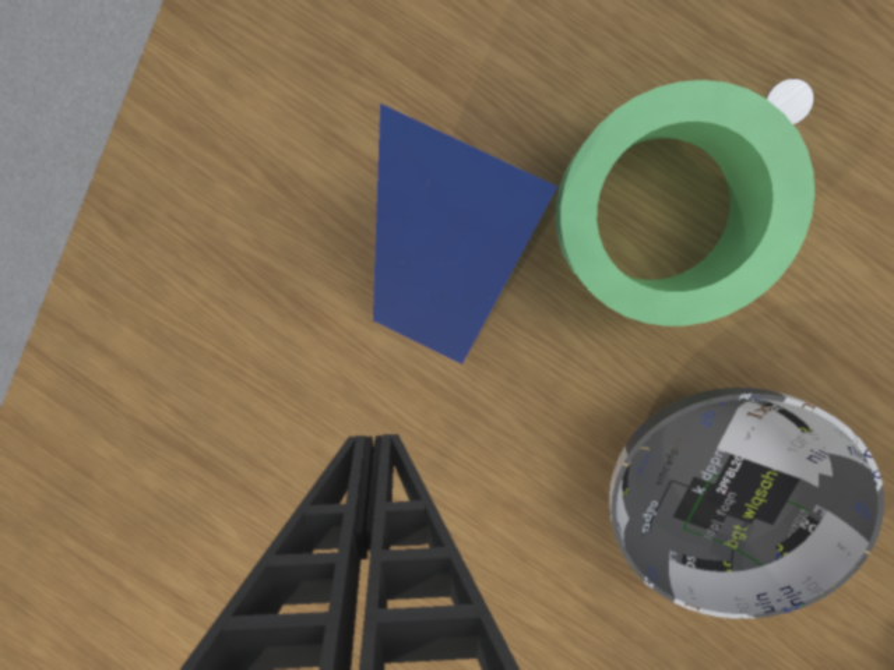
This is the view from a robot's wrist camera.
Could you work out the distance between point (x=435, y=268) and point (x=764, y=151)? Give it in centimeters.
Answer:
15.3
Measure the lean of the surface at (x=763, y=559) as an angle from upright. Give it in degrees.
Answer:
41
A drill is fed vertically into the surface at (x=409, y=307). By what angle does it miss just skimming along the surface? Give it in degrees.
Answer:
40
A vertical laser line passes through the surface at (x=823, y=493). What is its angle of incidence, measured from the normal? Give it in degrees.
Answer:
48
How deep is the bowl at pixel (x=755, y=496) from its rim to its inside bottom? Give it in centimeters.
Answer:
3.5
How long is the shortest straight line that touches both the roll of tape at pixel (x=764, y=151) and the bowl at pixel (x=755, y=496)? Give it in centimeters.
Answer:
4.1
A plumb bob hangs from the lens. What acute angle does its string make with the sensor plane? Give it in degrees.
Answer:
74
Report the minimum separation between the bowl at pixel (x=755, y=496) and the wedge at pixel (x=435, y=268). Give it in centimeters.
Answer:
10.1
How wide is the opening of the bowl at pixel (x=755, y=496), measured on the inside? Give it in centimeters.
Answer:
12.7
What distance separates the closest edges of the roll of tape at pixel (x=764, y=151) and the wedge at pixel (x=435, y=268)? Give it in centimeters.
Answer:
0.7
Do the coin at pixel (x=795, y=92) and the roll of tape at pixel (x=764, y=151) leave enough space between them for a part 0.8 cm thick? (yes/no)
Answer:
Yes
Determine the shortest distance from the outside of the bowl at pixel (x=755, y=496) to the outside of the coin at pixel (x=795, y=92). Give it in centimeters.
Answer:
13.5
